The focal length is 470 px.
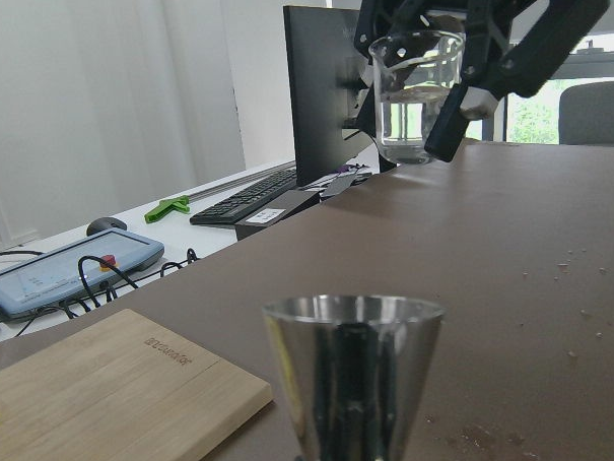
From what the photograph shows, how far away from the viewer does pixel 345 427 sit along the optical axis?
4.26 inches

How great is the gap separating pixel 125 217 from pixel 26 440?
96.5 cm

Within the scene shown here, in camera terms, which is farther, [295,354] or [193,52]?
[193,52]

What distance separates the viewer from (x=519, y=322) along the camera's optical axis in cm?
46.8

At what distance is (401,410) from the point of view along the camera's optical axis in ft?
0.35

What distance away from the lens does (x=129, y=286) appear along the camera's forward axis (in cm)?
84.3

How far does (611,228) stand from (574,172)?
302mm

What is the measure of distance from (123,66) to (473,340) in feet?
8.24

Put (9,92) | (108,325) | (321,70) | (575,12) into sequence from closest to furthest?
(575,12), (108,325), (321,70), (9,92)

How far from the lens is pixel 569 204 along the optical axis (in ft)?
2.48

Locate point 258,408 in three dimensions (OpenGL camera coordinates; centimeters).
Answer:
(-4.0, -14.6, -38.7)

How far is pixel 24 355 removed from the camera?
490 mm

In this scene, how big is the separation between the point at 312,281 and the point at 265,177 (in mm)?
999

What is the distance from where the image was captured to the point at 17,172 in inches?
86.78

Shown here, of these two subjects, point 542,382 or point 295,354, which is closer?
point 295,354

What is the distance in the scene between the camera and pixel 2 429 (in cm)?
37.8

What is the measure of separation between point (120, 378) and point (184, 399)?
7.5cm

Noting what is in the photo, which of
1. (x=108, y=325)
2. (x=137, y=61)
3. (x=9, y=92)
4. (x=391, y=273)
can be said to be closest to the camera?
(x=108, y=325)

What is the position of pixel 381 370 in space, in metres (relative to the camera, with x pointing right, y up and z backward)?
(0.016, -0.031, -0.104)

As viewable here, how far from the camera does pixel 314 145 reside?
905 mm

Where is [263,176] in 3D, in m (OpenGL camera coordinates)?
(-0.145, 0.180, -1.568)

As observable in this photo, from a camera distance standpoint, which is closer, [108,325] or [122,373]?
[122,373]

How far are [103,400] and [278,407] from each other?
148 mm
